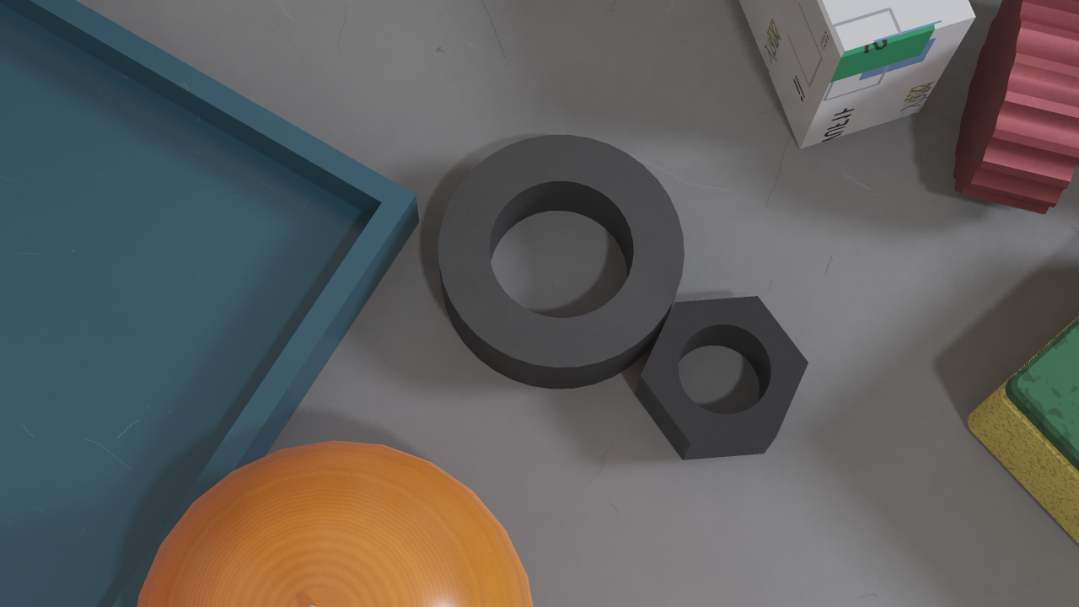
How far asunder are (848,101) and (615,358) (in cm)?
7.9

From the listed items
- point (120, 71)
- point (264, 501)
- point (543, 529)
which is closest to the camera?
point (264, 501)

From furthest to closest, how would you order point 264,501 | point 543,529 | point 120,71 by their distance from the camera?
point 120,71 → point 543,529 → point 264,501

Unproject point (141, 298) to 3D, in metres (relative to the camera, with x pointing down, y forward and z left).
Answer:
(-0.001, 0.382, 0.091)

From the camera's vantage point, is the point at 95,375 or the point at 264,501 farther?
the point at 95,375

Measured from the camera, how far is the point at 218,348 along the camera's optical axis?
37.9 centimetres

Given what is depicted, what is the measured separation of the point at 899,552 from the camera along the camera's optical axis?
372mm

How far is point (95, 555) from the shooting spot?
0.364 m

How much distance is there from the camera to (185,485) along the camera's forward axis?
36.9 centimetres

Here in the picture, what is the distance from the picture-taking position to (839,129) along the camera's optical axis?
0.395m

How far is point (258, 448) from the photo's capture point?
365 millimetres

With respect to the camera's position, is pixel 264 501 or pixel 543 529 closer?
pixel 264 501

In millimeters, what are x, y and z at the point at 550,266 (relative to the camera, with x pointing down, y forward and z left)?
(-9, 390, -3)

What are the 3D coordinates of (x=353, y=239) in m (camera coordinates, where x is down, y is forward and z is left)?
(-0.015, 0.387, 0.043)

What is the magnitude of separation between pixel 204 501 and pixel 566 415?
0.094 m

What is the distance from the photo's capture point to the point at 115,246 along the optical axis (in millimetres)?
385

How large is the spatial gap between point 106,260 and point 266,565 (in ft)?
0.377

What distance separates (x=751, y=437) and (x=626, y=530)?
3.6 cm

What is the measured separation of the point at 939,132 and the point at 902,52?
0.154ft

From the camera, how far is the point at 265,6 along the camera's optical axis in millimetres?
407

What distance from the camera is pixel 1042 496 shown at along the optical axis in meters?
0.370

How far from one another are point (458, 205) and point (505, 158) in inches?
0.60

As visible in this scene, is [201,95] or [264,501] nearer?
[264,501]
